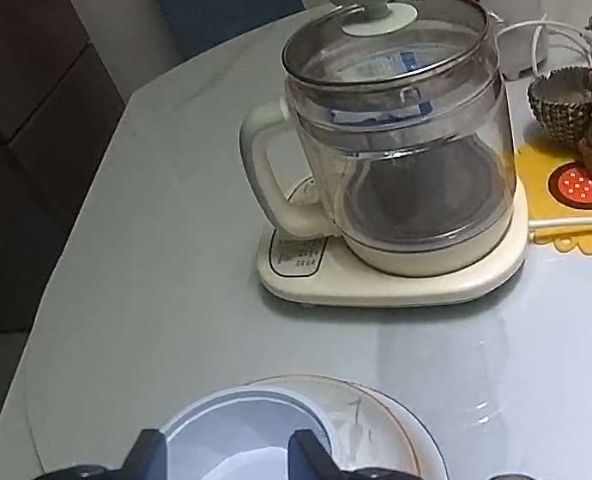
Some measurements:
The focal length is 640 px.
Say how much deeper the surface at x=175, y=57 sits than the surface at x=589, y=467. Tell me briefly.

Around 149.5 cm, I think.

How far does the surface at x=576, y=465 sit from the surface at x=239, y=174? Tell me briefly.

~50.7 cm

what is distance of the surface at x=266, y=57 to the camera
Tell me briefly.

Somewhere near 102.4 cm.

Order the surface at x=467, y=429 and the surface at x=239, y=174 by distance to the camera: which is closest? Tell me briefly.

Should be the surface at x=467, y=429.

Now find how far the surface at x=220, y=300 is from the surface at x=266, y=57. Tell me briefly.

I'd say 56.3 cm.

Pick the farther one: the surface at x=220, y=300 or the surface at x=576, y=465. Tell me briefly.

The surface at x=220, y=300 is more distant.

